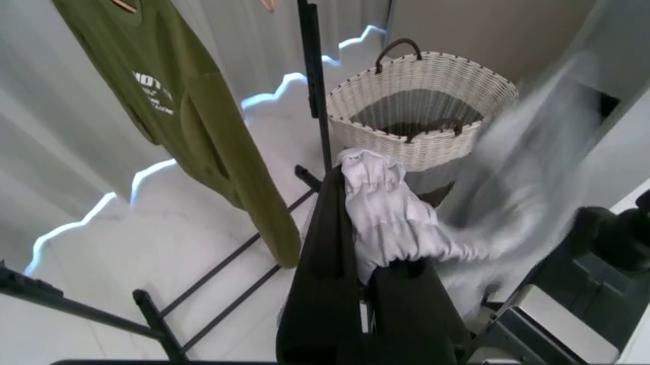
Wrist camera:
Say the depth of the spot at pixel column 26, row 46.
Close to 87.5cm.
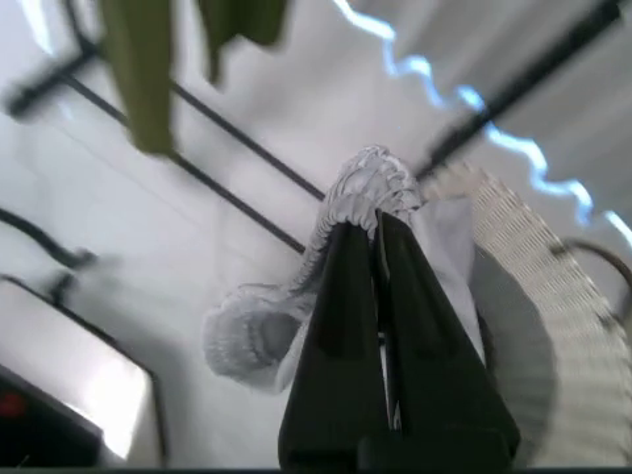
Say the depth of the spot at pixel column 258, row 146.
Close to 103.9cm.
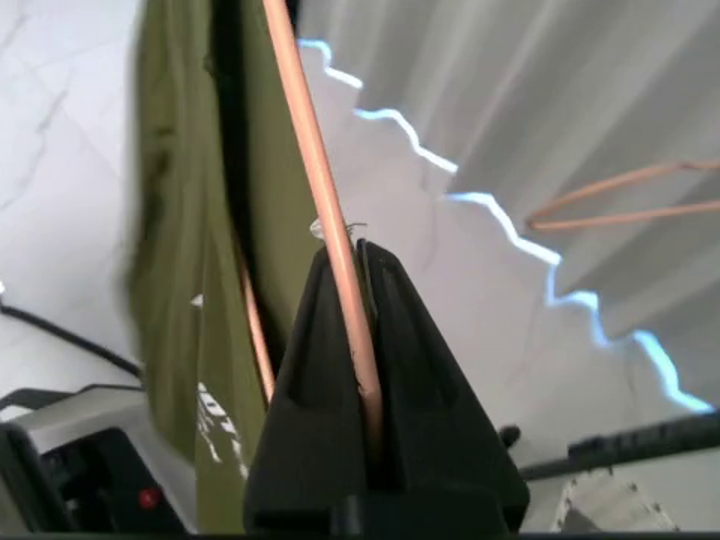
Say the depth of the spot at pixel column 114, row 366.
Close to 105.1cm.
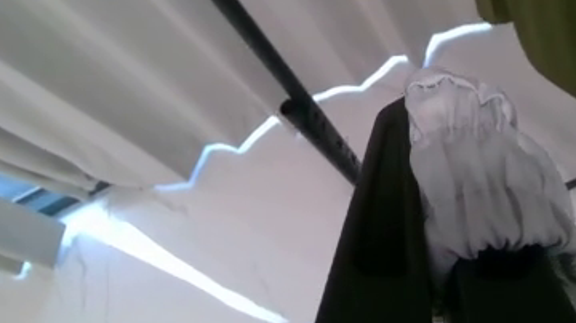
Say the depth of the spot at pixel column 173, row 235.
Close to 162.7cm.
